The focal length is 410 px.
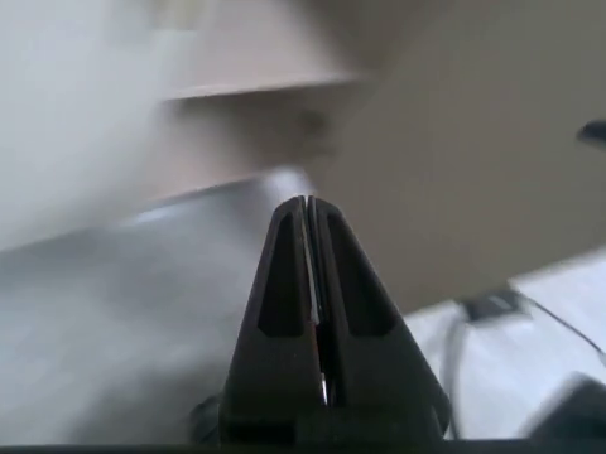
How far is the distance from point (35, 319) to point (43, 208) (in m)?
0.228

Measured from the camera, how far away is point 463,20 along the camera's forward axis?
579 millimetres

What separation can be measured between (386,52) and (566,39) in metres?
0.251

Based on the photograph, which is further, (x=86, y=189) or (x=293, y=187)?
(x=293, y=187)

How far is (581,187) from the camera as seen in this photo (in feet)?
1.898

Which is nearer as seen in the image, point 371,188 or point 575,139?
point 575,139

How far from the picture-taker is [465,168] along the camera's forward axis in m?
0.669

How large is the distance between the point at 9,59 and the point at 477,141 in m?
0.596

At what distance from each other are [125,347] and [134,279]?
0.413 ft

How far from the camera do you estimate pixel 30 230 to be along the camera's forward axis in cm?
57.5

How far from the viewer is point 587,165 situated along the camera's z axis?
0.560 metres

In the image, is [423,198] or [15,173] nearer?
[15,173]

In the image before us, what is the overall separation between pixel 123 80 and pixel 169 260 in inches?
18.59

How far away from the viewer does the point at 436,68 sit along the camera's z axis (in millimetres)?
632

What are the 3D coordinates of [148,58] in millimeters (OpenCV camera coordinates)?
(-147, -160, 378)

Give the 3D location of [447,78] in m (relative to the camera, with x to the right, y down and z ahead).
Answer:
(0.215, -0.222, 0.627)

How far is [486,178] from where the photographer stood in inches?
25.75

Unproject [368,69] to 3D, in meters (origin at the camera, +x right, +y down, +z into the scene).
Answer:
(0.109, -0.267, 0.704)

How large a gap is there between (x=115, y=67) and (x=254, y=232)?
581mm

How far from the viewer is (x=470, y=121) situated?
0.632 metres

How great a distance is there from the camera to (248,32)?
577 mm

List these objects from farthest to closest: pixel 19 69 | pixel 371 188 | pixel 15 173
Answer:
pixel 371 188
pixel 15 173
pixel 19 69

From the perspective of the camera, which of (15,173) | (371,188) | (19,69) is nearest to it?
(19,69)
